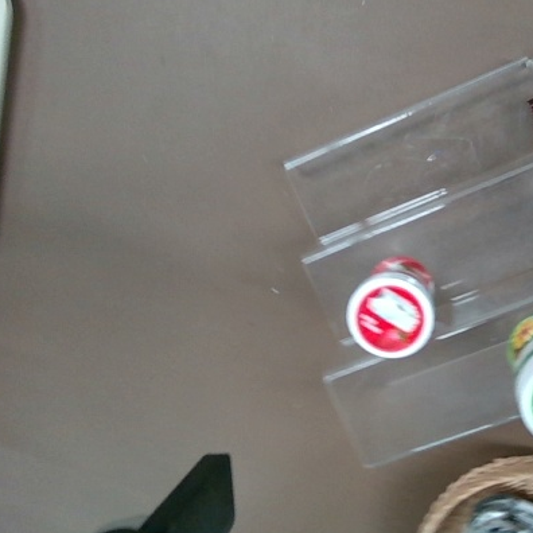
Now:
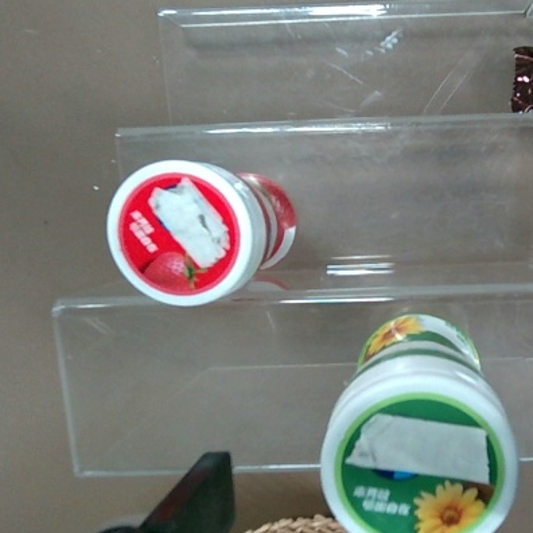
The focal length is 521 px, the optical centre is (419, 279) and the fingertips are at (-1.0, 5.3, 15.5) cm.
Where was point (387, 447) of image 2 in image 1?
out of view
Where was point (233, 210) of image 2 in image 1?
[414, 296]
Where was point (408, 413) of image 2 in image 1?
out of view
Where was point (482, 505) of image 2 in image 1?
out of view
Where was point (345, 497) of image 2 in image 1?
out of view
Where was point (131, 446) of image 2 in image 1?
[388, 443]
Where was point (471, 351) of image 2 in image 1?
out of view
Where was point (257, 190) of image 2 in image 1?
[407, 270]
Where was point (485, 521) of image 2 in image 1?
out of view
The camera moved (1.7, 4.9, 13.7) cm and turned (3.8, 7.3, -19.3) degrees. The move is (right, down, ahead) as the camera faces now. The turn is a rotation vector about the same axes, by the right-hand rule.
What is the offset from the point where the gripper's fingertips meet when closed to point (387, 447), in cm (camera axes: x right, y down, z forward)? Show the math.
In image 1: out of view, so can't triangulate
Depth ≈ 13.7 cm
Right of the camera = (x − centre x) × depth ÷ focal length = (387 − 419) × 13.7 ÷ 521 = -0.8 cm
Down from the camera = (y − centre y) × depth ÷ focal length = (447 − 279) × 13.7 ÷ 521 = 4.4 cm
Offset = (right, down, depth) − fingertips = (-0.8, 4.4, 13.7) − (-1.0, 5.3, 15.5) = (0.2, -0.9, -1.8) cm
Between the fingers? maybe
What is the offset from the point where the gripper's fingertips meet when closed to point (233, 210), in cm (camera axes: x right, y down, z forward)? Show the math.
In image 1: (414, 296)
Lens distortion: small
With the camera's turn undone = (414, 296) rotated by (-3.8, -7.3, 19.3) degrees = (337, 317)
Disparity in y = 317 − 210 = 107 px
Pixels from centre = 317 − 279 = 38 px
Depth = (focal length × move down − pixels from centre × move ahead) ÷ disparity = (521 × 4.9 − 38 × 13.7) ÷ 107 = (2552.9 − 520.6) ÷ 107 = 2032.3 ÷ 107 = 19.0 cm
Right of the camera = (x − centre x) × depth ÷ focal length = (233 − 419) × 19.0 ÷ 521 = -6.8 cm
Down from the camera = (y − centre y) × depth ÷ focal length = (210 − 279) × 19.0 ÷ 521 = -2.5 cm
Offset = (right, down, depth) − fingertips = (-6.8, -2.5, 19.0) − (-1.0, 5.3, 15.5) = (-5.8, -7.8, 3.5) cm
Between the fingers? no
